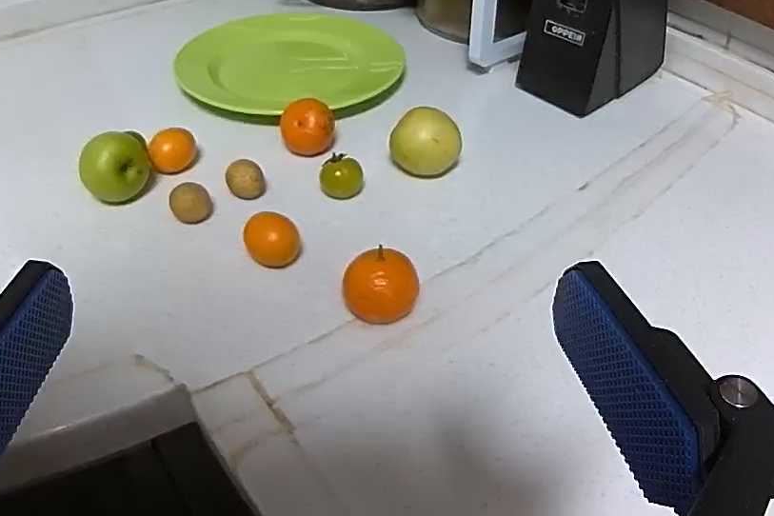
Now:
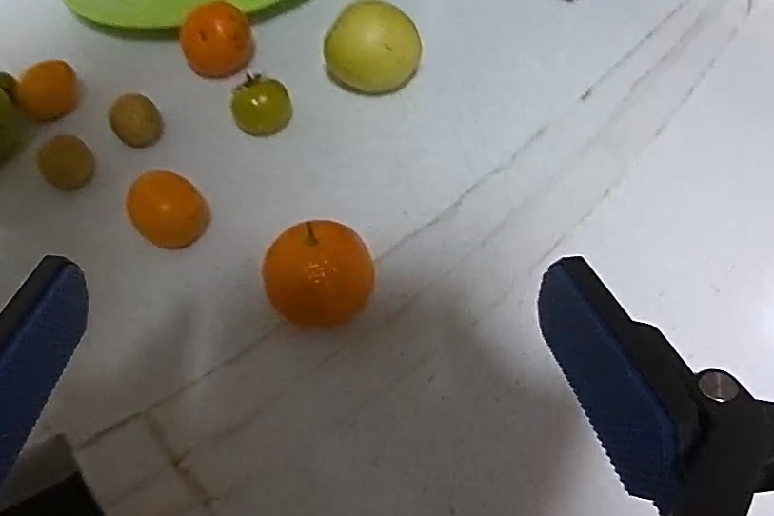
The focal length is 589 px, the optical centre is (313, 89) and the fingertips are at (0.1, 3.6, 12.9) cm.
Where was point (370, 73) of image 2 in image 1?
[422, 161]
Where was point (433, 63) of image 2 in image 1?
[469, 157]
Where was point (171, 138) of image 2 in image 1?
[272, 195]
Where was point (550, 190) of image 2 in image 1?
[546, 250]
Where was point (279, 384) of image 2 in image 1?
[346, 358]
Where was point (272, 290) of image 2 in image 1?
[347, 294]
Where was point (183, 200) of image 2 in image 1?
[285, 233]
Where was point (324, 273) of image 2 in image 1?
[387, 281]
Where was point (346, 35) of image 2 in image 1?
[406, 132]
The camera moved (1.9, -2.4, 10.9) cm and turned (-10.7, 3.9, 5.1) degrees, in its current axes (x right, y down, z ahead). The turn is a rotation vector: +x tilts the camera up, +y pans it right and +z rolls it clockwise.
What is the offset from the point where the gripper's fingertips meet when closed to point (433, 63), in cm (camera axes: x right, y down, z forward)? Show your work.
Same point in image 1: (469, 157)
Lens distortion: too large to triangulate
Depth by eye ≈ 34.1 cm
Right of the camera = (x − centre x) × depth / focal length = (433 − 313) × 34.1 / 589 = 6.9 cm
Down from the camera = (y − centre y) × depth / focal length = (63 − 89) × 34.1 / 589 = -1.5 cm
From the fingertips = (right, down, depth) − fingertips = (6.9, -1.5, 34.1) − (0.1, 3.6, 12.9) = (6.8, -5.1, 21.2) cm
Would the fingertips close on that exact spot? no
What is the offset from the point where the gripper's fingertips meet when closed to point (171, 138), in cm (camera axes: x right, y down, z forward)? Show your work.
Same point in image 1: (272, 195)
Lens distortion: small
Without the rotation = (272, 195) rotated by (10.7, -3.9, -5.1) degrees = (237, 89)
Parallax in x = 237 − 171 = 66 px
Pixels from centre = 237 − 313 = -76 px
Depth = (focal length × move right − pixels from centre × move ahead) / parallax = (589 × 1.9 − (-76) × 10.9) / 66 = (1119.1 − (-828.4)) / 66 = 1947.5 / 66 = 29.5 cm
Right of the camera ≈ -7.3 cm
Down from the camera ≈ 2.5 cm
From the fingertips = (right, down, depth) − fingertips = (-7.3, 2.5, 29.5) − (0.1, 3.6, 12.9) = (-7.4, -1.1, 16.6) cm
Would the fingertips close on that exact spot? no
